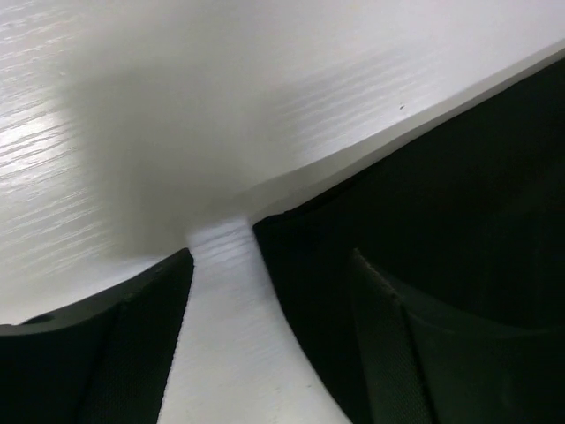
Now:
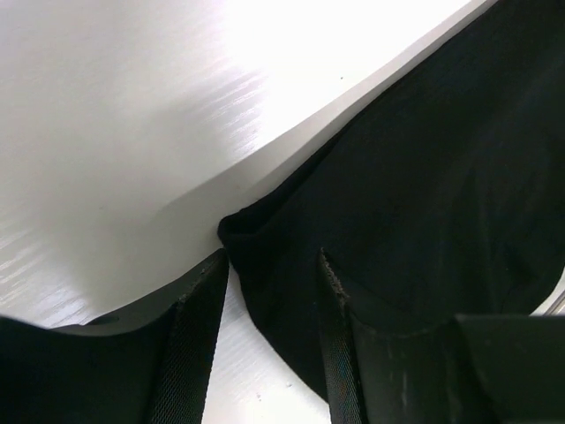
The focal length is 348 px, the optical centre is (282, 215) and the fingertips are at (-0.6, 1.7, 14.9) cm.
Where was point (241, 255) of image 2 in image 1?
[272, 250]
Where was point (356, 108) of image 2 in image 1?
[411, 135]
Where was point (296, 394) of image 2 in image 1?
[314, 396]
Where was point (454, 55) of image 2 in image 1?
[522, 96]
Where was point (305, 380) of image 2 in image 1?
[327, 383]
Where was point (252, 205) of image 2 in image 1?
[293, 209]
